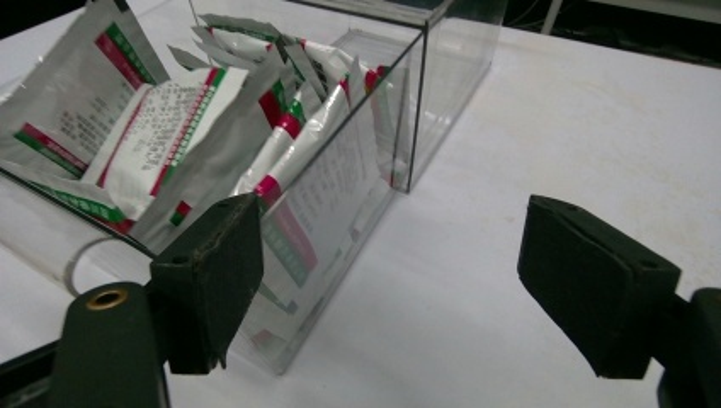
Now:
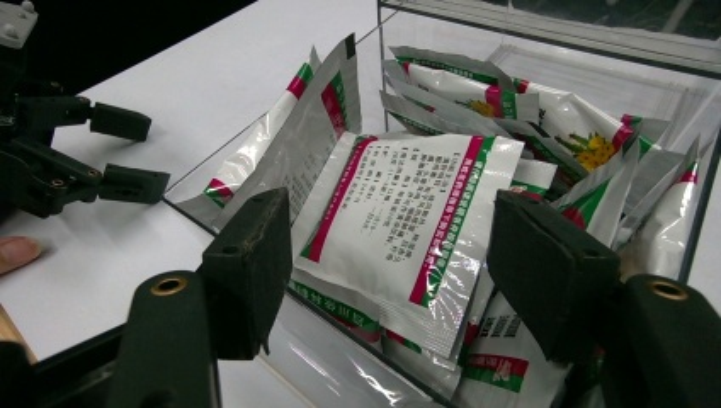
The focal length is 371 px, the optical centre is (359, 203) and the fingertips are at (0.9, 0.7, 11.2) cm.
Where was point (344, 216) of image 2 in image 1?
[124, 146]
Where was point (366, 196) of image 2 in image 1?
[141, 127]
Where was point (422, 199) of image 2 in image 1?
[174, 121]
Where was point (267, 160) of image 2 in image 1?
[30, 92]
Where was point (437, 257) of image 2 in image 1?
[172, 159]
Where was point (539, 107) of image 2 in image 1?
[313, 60]
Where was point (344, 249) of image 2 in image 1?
[119, 171]
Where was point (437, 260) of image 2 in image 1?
[172, 162]
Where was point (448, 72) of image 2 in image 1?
[242, 34]
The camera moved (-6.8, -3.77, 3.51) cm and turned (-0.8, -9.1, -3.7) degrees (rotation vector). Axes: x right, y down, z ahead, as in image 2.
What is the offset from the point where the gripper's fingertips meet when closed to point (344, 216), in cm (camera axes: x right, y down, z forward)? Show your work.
Same point in image 1: (124, 146)
Lens distortion: small
With the camera's turn undone = (124, 146) rotated by (0.8, 9.1, 3.7) degrees = (203, 133)
Shift in x = 203 - 344 = -141 px
Pixels from centre = 203 - 359 = -156 px
Depth = (focal length × move right - pixels from centre × move ahead) / shift = (371 × (-6.8) - (-156) × 3.51) / (-141) = (-2522.8 - (-547.56)) / (-141) = -1975.24 / (-141) = 14.0 cm
Right of the camera = (x - centre x) × depth / focal length = (344 - 359) × 14.0 / 371 = -0.6 cm
Down from the camera = (y - centre y) × depth / focal length = (216 - 203) × 14.0 / 371 = 0.5 cm
From the fingertips = (right, down, depth) - fingertips = (-0.6, 0.5, 14.0) - (0.9, 0.7, 11.2) = (-1.5, -0.2, 2.8) cm
Between the fingers? no
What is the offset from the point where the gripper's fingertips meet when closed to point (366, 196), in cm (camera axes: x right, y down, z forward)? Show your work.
Same point in image 1: (141, 127)
Lens distortion: small
With the camera's turn undone = (141, 127) rotated by (0.8, 9.1, 3.7) degrees = (218, 116)
Shift in x = 218 - 366 = -148 px
Pixels from centre = 218 - 359 = -141 px
Depth = (focal length × move right - pixels from centre × move ahead) / shift = (371 × (-6.8) - (-141) × 3.51) / (-148) = (-2522.8 - (-494.91)) / (-148) = -2027.89 / (-148) = 13.7 cm
Right of the camera = (x - centre x) × depth / focal length = (366 - 359) × 13.7 / 371 = 0.3 cm
Down from the camera = (y - centre y) × depth / focal length = (196 - 203) × 13.7 / 371 = -0.3 cm
From the fingertips = (right, down, depth) - fingertips = (0.3, -0.3, 13.7) - (0.9, 0.7, 11.2) = (-0.6, -1.0, 2.5) cm
Between the fingers? no
